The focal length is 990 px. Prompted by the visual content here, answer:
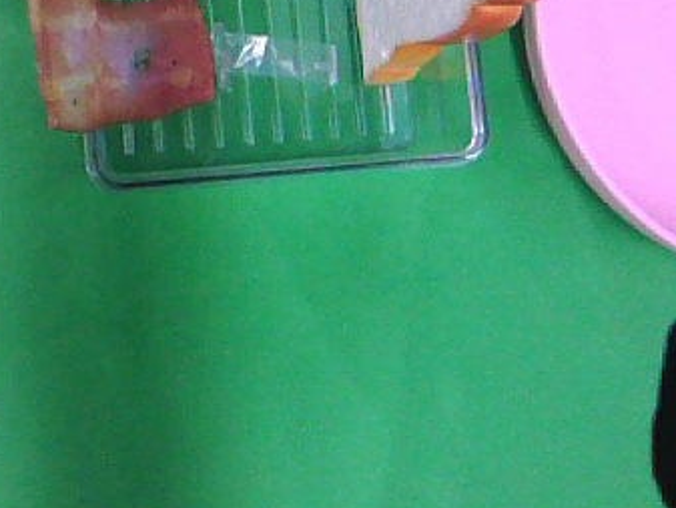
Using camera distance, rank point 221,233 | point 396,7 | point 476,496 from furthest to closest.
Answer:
point 476,496, point 221,233, point 396,7

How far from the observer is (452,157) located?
373 mm

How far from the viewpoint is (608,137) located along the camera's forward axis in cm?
39.6

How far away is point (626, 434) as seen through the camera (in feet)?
1.34

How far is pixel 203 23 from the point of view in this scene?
0.35 m

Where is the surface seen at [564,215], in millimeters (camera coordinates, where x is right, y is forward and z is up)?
(90, 399, 16)

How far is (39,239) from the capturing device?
33.8 cm

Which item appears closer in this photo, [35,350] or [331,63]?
[35,350]

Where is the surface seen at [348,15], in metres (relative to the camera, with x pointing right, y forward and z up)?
(0.004, 0.370, 0.091)

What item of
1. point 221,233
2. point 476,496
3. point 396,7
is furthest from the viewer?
point 476,496

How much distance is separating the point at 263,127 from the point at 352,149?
0.116 feet

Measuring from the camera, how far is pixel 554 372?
399 millimetres

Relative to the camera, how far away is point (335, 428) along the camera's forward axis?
37.2cm

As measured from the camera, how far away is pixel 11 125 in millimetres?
335

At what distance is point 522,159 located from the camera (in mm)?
394

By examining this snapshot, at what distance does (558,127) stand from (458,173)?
4.1cm

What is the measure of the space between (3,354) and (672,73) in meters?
0.28

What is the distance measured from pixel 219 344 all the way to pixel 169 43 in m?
0.11

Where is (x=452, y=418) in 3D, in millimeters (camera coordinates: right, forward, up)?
(43, 386, -61)

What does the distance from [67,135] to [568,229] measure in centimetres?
19.8

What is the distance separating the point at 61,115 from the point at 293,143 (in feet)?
0.41

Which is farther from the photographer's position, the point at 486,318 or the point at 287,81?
the point at 486,318
